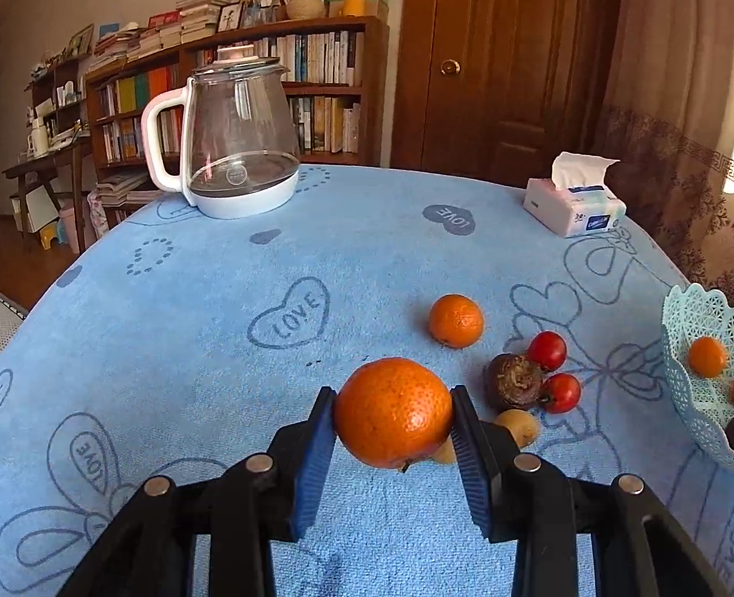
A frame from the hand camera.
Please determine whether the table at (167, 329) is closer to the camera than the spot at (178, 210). Yes
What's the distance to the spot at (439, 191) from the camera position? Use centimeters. Looks like 47.0 centimeters.
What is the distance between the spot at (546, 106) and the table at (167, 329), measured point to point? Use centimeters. I'd say 141.4 centimeters.
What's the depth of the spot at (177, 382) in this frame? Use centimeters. I'd estimate 21.6 centimeters.
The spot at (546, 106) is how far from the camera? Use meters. Looks like 1.092 meters.
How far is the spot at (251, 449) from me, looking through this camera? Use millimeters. 185 millimeters.
